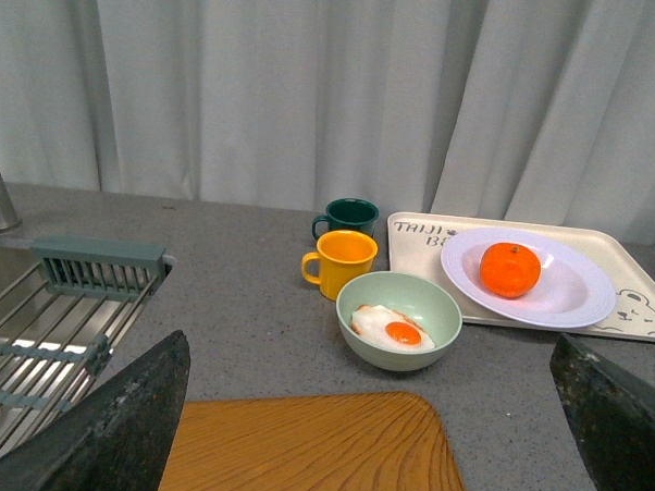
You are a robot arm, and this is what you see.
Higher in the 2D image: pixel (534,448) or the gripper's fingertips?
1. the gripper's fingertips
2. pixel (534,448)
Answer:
1
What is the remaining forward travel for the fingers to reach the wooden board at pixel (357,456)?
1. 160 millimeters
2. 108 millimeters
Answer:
1
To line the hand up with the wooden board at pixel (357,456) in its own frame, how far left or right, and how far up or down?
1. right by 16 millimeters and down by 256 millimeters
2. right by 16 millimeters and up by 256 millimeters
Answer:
1
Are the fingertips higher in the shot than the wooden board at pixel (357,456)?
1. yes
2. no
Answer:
1
